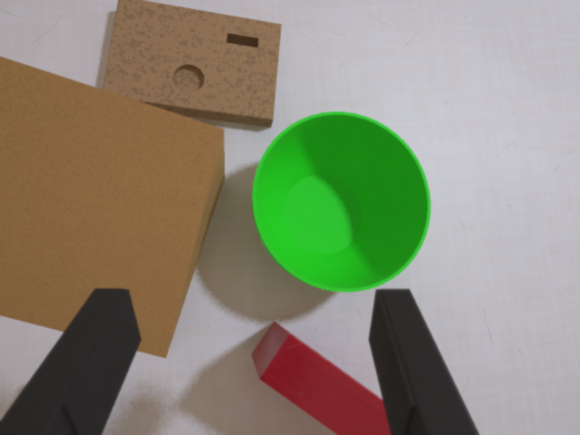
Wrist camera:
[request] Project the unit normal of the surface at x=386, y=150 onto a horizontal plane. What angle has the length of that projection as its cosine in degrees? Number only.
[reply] 10
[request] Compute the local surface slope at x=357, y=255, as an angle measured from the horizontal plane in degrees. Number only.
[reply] 48
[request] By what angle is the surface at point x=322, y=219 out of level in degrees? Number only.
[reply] 0
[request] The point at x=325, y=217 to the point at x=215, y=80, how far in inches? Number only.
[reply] 4
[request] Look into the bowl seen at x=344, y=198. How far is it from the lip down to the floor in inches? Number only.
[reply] 2
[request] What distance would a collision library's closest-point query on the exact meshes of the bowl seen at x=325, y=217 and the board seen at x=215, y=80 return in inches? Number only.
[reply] 1
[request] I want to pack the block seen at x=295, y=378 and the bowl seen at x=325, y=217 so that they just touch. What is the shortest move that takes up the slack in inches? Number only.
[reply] 1
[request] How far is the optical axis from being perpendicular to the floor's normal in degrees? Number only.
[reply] 77
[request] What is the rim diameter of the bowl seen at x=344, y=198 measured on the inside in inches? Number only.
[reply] 4
